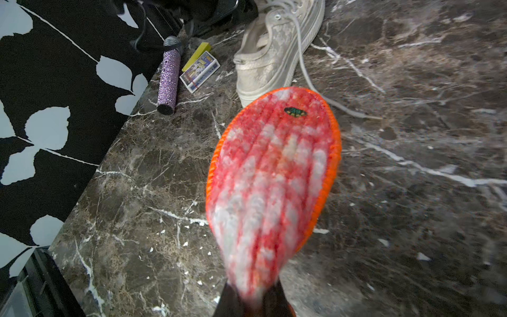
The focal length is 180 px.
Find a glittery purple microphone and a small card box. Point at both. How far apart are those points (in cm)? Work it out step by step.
Glittery purple microphone: pixel (168, 77), depth ≈ 42.0 cm
Small card box: pixel (199, 70), depth ≈ 40.0 cm
Offset in the image plane ≈ 7.8 cm
Depth offset = 42.0 - 40.0 = 2.0 cm
Straight-line distance = √(offset in the image plane² + depth offset²) = √(7.8² + 2.0²) = 8.1 cm
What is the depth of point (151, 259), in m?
0.277
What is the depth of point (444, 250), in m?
0.152
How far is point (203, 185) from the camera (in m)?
0.291
